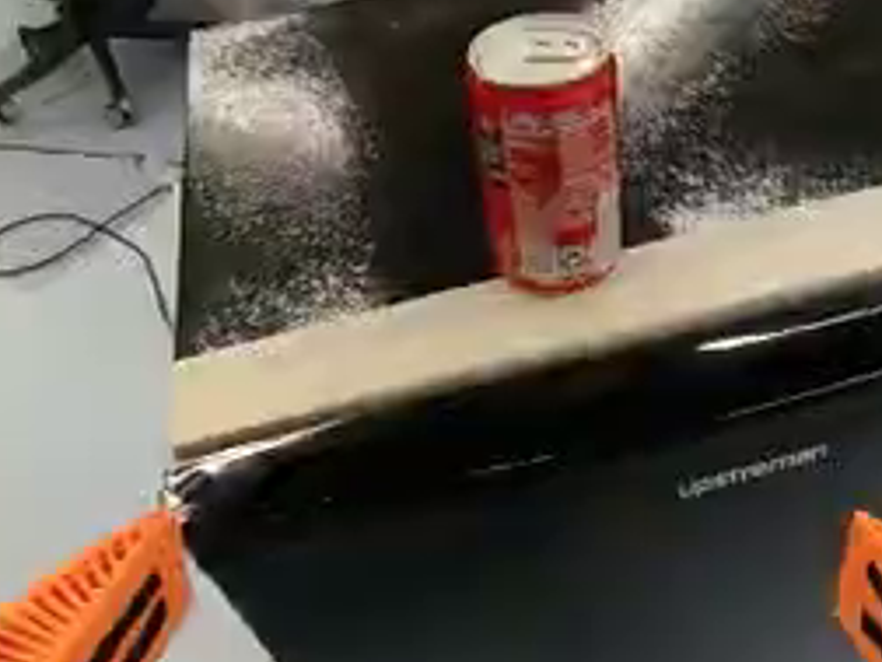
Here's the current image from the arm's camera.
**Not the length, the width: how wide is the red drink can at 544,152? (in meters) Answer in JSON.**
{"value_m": 0.055}

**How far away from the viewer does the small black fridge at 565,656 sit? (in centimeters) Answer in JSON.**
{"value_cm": 45.7}

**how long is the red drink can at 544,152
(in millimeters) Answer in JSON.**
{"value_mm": 110}

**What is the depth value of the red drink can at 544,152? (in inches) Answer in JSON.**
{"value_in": 12.2}

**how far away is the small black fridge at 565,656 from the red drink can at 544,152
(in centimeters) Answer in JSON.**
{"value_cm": 28.0}

